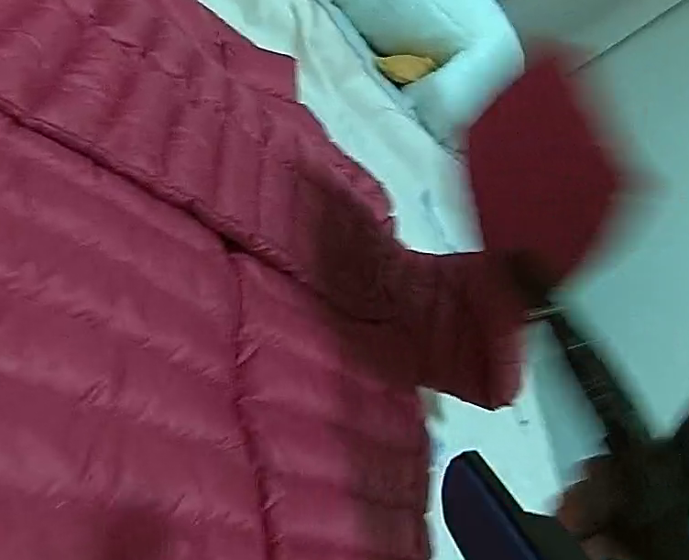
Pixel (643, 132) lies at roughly 5 ft from the camera.
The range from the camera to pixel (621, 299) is 4 ft.
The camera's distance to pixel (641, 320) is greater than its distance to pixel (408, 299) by 3 ft.
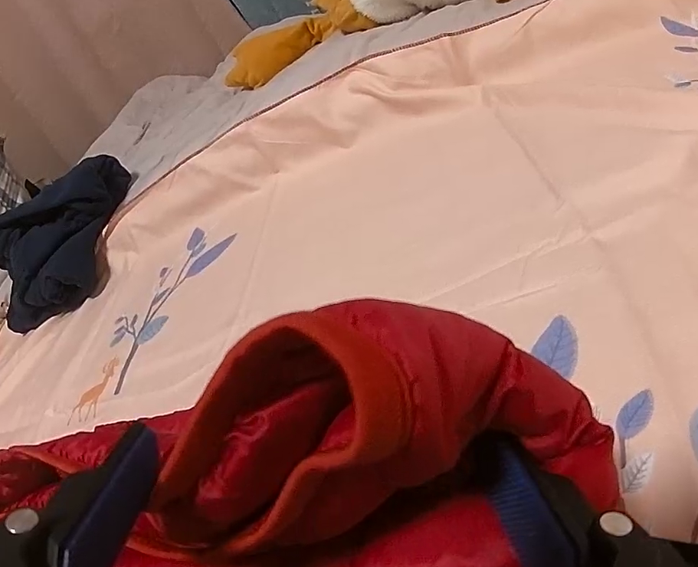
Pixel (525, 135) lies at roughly 1 ft from the camera.
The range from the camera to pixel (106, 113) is 4 ft.
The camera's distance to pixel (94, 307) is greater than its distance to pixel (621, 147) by 1 ft.
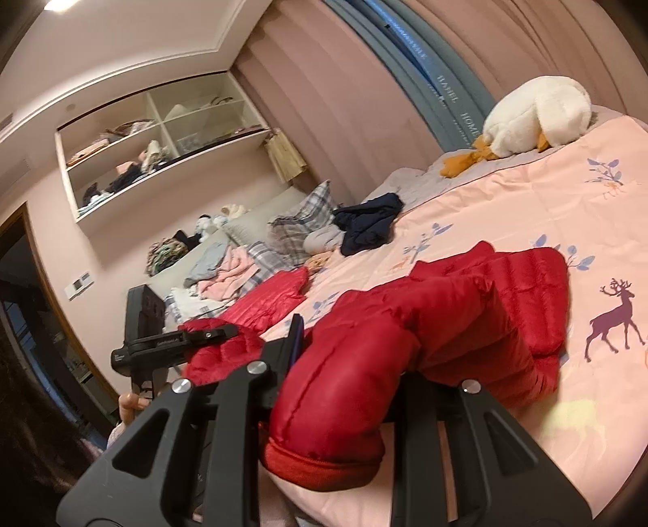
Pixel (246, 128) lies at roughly 6 ft from the camera.
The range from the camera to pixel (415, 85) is 4 ft.
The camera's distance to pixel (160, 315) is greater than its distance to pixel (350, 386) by 1 ft.
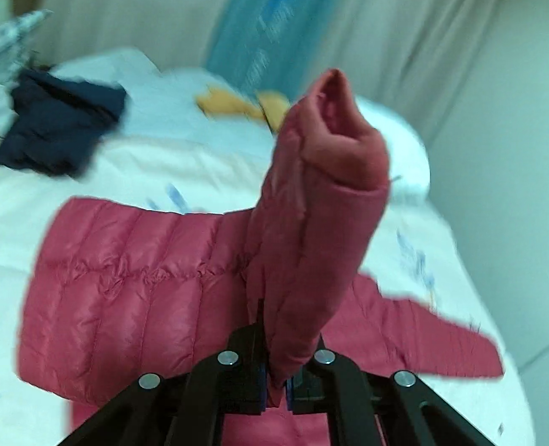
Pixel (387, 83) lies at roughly 4 ft from the camera.
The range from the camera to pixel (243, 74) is 4 ft.
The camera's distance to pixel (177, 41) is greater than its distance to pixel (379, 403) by 3 ft.
